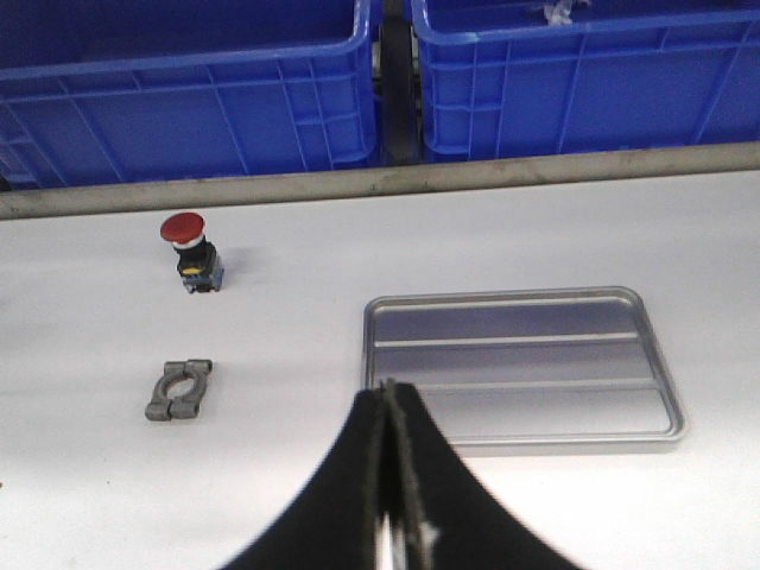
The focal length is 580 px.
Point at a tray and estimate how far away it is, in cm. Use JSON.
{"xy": [523, 369], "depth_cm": 46.5}
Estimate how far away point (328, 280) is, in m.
0.557
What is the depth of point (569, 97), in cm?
55.2
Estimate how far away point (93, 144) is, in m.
0.604
